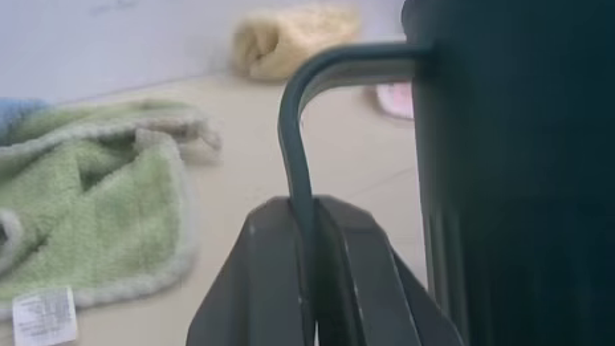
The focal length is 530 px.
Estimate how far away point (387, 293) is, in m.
0.067
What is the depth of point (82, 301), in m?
0.224
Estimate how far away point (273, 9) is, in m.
0.614
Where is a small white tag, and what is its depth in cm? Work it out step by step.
Location: (45, 320)
Opposite edges: (13, 326), (76, 317)
Size in the image = sqrt((76 - 13)^2 + (326 - 317)^2) = 64 px
Actual size: about 2.5 cm
Distance from the camera = focal length * actual size / size in the image = 530 * 2.5 / 64 = 20.7 cm
